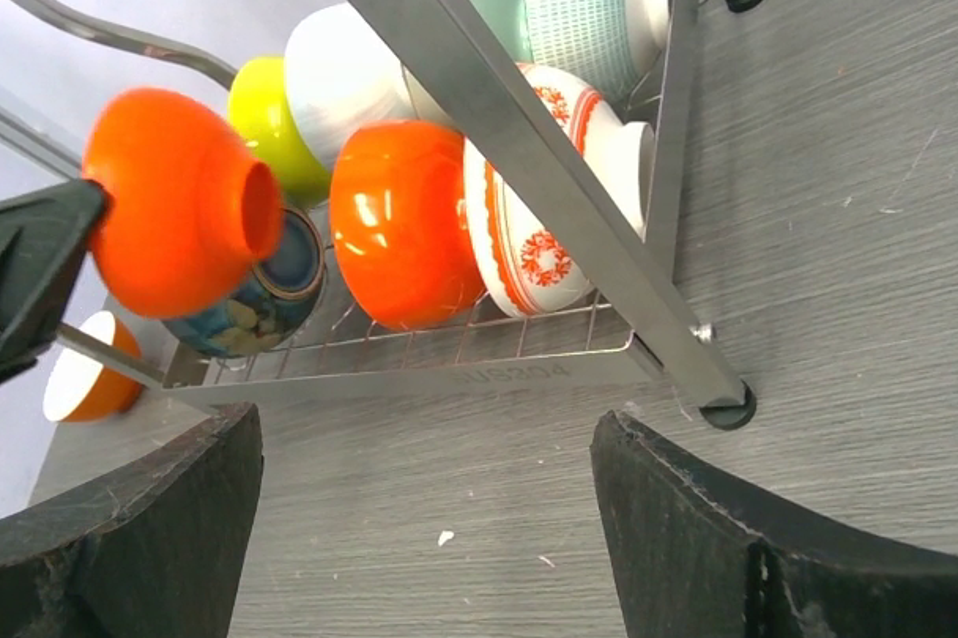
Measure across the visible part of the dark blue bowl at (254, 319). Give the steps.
Actual size ≈ 10.0 cm
Edge pixels: (202, 352), (320, 243)
Size in pixels = √((320 - 202)² + (352 - 243)²) = 161 px
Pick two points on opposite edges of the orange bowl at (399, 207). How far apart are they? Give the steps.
Actual size ≈ 10.1 cm
Edge pixels: (388, 121), (417, 327)
Size in pixels = √((417 - 388)² + (327 - 121)²) = 208 px
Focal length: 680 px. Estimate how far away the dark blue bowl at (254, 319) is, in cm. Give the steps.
Depth = focal length × actual size / size in pixels = 680 × 10.0 / 161 = 42.2 cm
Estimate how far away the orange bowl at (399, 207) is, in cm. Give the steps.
Depth = focal length × actual size / size in pixels = 680 × 10.1 / 208 = 33.0 cm
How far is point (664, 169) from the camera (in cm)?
28.8
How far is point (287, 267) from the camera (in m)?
0.415
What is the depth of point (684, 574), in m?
0.095
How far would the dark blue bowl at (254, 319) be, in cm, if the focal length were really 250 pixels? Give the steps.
Depth = focal length × actual size / size in pixels = 250 × 10.0 / 161 = 15.5 cm
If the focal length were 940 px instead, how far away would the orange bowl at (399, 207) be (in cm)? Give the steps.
Depth = focal length × actual size / size in pixels = 940 × 10.1 / 208 = 45.6 cm
